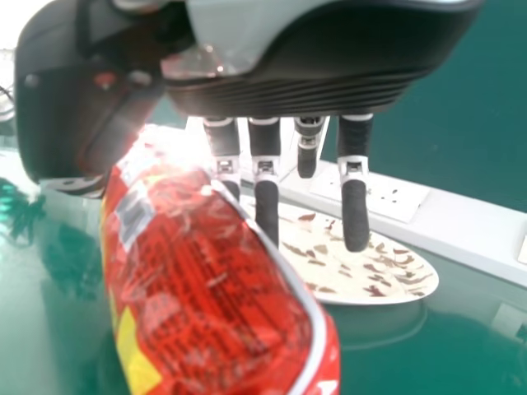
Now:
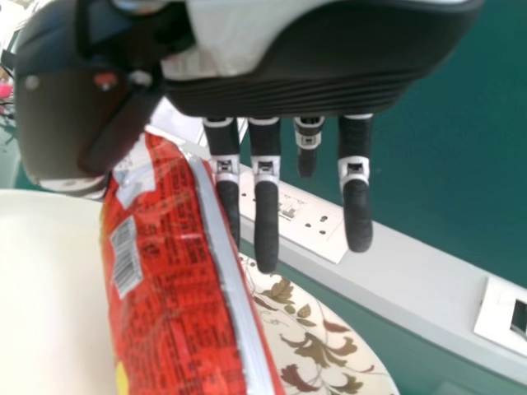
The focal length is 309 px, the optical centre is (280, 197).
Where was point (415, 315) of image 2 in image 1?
[470, 252]
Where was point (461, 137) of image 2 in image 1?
[493, 109]
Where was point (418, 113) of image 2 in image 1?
[456, 96]
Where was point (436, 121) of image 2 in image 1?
[471, 100]
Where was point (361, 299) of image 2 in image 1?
[428, 246]
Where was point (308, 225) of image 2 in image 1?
[382, 197]
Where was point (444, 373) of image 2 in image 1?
[490, 287]
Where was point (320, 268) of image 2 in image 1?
[395, 227]
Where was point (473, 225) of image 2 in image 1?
[513, 179]
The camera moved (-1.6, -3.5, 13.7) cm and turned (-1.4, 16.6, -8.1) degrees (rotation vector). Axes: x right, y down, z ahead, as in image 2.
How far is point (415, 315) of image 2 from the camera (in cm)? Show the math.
In image 1: (470, 252)
Lens distortion: too large to triangulate
Estimated depth ≈ 31.3 cm
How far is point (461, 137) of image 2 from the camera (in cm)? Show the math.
In image 1: (493, 109)
Lens distortion: too large to triangulate
Estimated depth ≈ 39.4 cm
